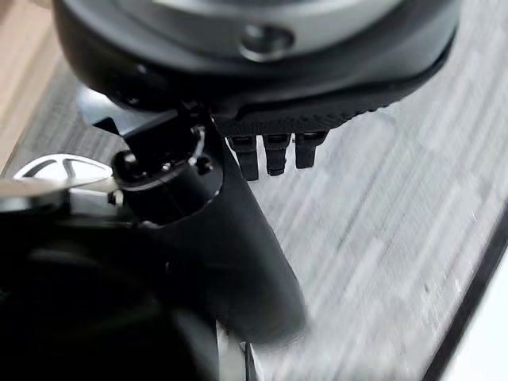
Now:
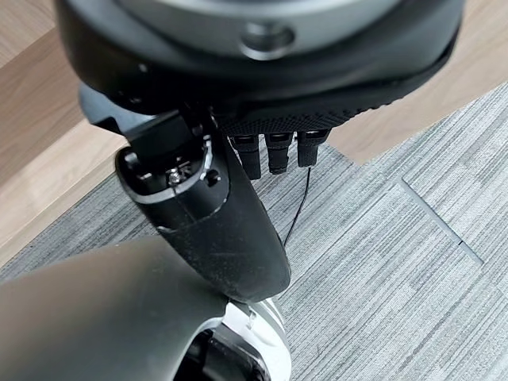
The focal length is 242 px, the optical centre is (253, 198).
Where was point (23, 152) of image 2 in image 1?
out of view
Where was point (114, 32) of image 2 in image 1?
on the gripper
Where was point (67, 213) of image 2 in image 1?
out of view
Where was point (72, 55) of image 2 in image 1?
on the gripper
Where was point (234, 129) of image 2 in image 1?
on the gripper
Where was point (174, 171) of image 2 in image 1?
moved
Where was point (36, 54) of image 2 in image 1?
out of view
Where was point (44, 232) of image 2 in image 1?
out of view
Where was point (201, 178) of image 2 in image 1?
moved
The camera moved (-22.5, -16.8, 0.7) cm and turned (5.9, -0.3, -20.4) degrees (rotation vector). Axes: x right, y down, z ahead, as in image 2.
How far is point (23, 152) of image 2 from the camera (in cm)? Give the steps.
In image 1: out of view, so can't triangulate
Depth by eye ≈ 53.5 cm
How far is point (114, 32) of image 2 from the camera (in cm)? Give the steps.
In image 1: it moves with the camera, so can't triangulate
Depth by eye ≈ 4.0 cm
